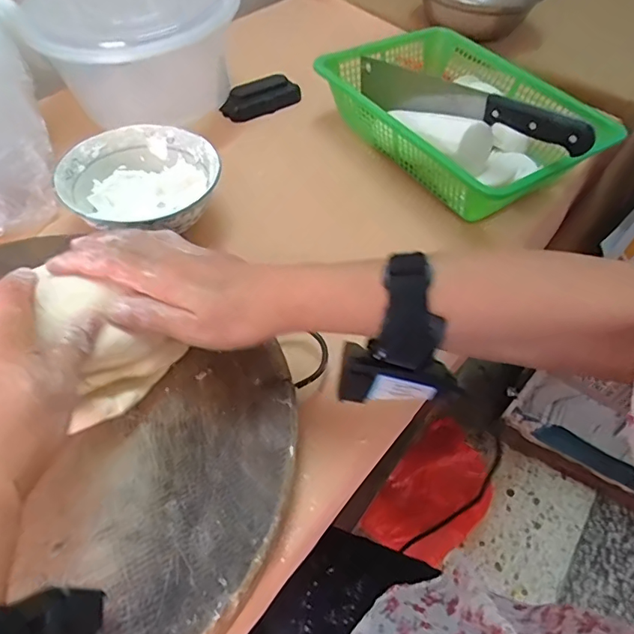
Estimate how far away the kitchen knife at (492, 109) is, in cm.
53.9
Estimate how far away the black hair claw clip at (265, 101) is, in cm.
64.7
